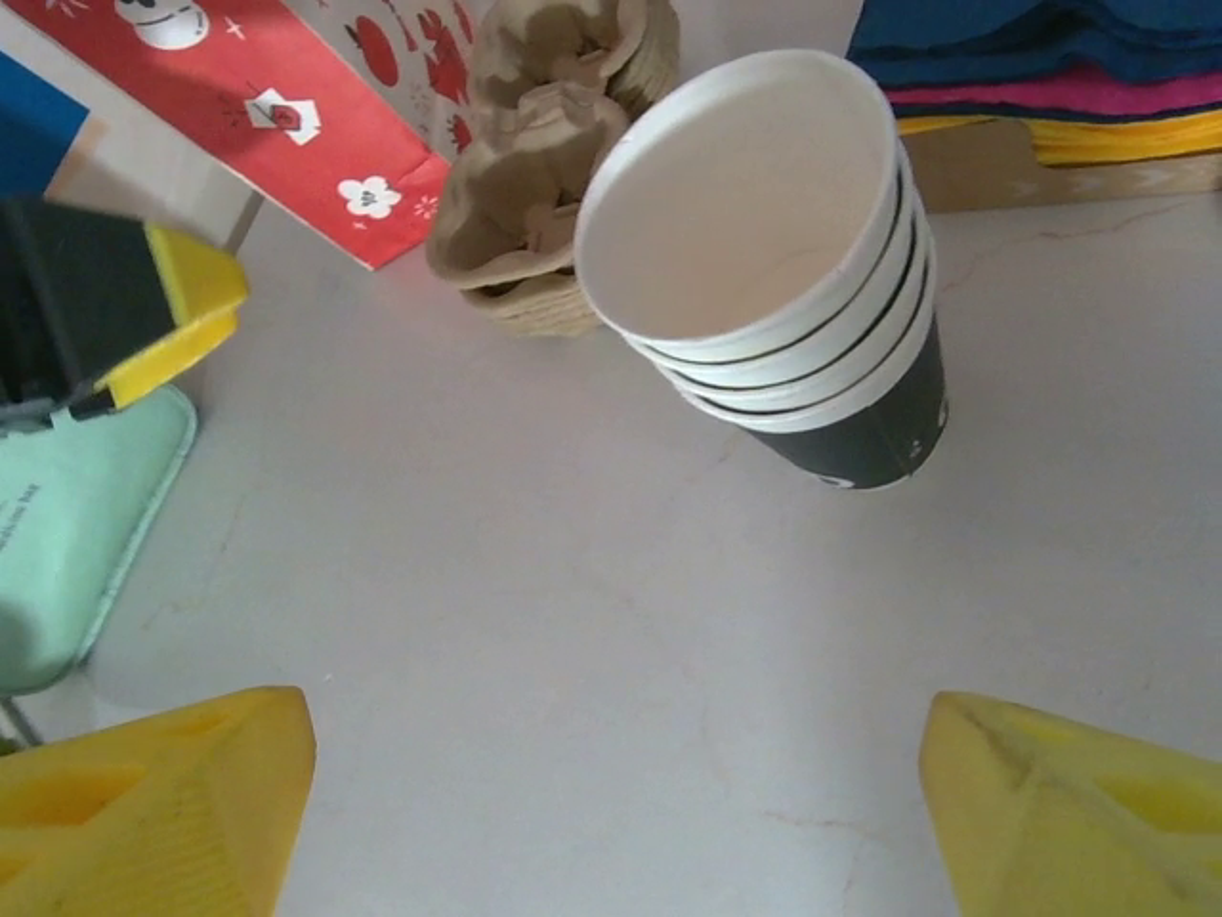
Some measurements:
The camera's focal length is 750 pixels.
In reality, the white paper cup at pixel (736, 218) is 3 in wide.
The camera sees the white paper cup at pixel (736, 218) at a depth of 8 in.
